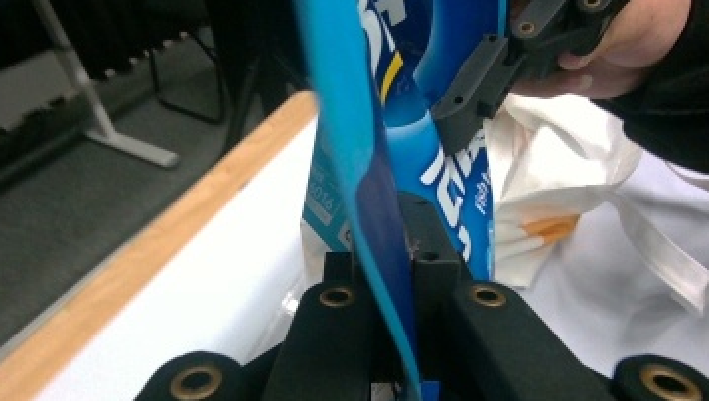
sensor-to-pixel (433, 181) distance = 14.7 centimetres
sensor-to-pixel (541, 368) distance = 5.6 centimetres
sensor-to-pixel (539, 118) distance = 50.2 centimetres
